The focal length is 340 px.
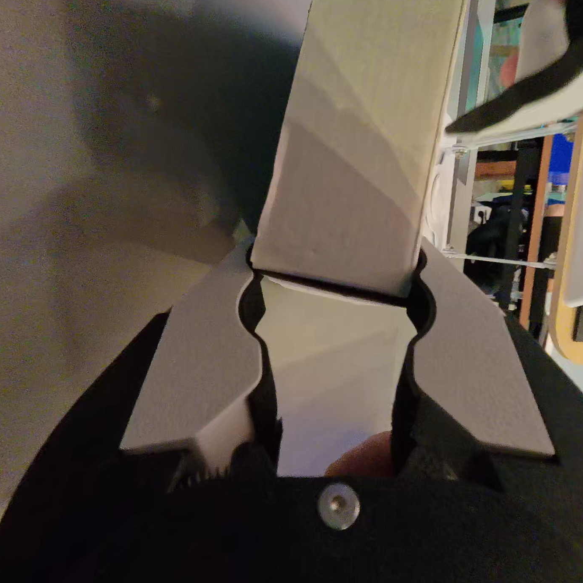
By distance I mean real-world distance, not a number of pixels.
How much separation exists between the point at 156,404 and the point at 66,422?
1.6cm

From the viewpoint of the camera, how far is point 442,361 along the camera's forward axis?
2.95 inches

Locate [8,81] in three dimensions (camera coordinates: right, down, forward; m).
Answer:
(-0.080, -0.061, 0.106)

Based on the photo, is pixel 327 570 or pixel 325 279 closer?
pixel 327 570

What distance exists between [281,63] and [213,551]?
0.21 meters

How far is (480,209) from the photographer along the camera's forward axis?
2643 millimetres

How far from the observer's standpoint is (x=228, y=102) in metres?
0.16

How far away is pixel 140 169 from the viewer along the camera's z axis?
13.8 cm

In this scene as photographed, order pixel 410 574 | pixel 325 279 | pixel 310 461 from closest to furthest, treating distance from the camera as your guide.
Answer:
1. pixel 410 574
2. pixel 325 279
3. pixel 310 461

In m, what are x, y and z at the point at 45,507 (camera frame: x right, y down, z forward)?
(-0.037, 0.033, 0.060)

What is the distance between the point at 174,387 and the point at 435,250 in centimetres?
9.1

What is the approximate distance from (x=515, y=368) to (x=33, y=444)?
0.15 m

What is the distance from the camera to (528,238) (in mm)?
1546

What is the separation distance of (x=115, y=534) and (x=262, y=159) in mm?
169

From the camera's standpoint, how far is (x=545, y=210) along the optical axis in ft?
4.98

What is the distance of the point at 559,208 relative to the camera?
1.51 meters

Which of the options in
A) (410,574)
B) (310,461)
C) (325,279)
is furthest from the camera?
(310,461)

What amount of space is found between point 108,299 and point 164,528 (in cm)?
10.4

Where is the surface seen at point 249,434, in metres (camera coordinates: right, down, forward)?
(-0.008, 0.030, 0.076)

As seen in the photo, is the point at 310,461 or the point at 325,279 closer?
the point at 325,279

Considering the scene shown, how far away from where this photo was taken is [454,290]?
0.10 meters

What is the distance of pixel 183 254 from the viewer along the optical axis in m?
0.16
